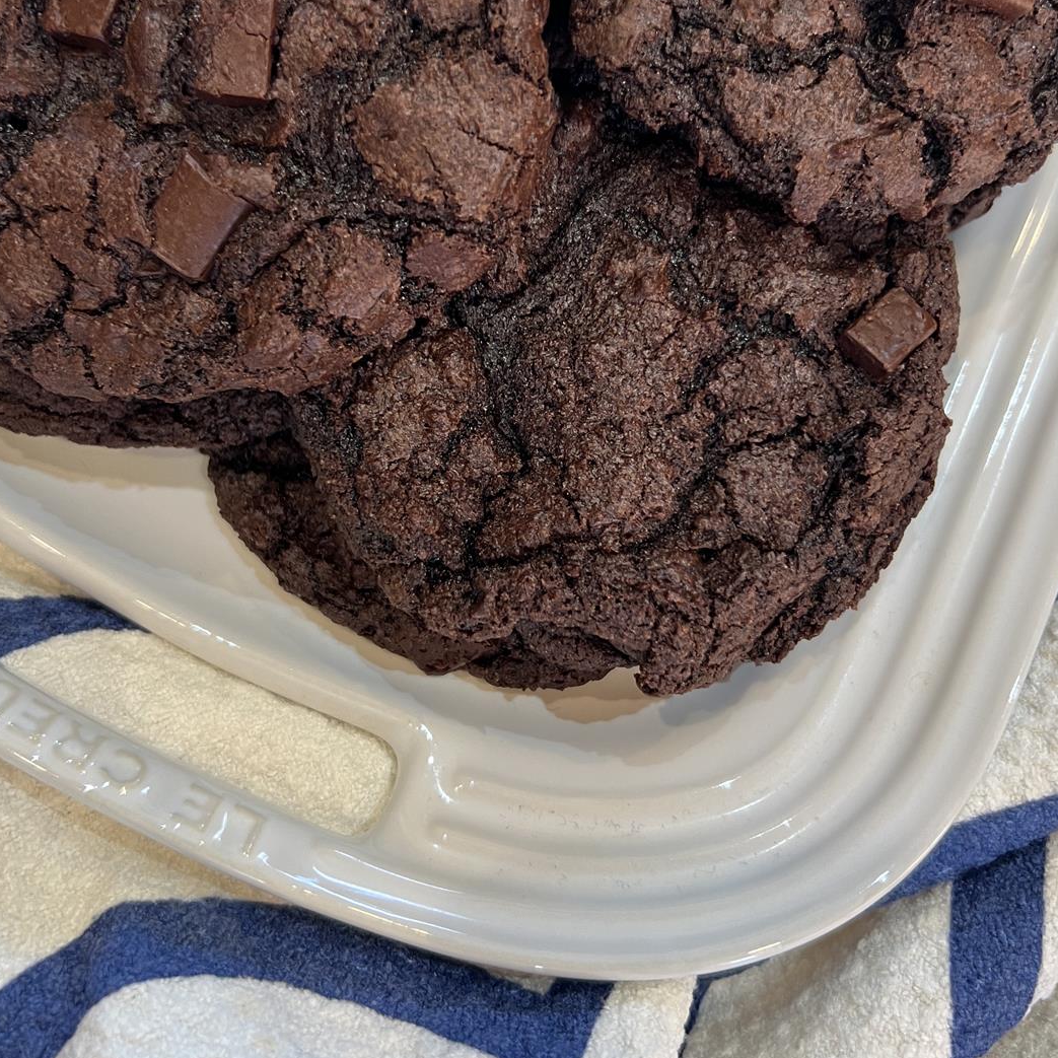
How much is the width of the melted chocolate chunk at column 195, row 218 (m)? Format: JSON
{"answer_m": 0.010}
Set the gripper width for the chocolate cookie at column 630, row 445: how wide is it (m)? Format: JSON
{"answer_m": 0.100}
Tell me how far into the scene the chocolate cookie at column 630, row 445 sits, measured from the camera. Measure in m. Format: JSON
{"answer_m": 0.192}
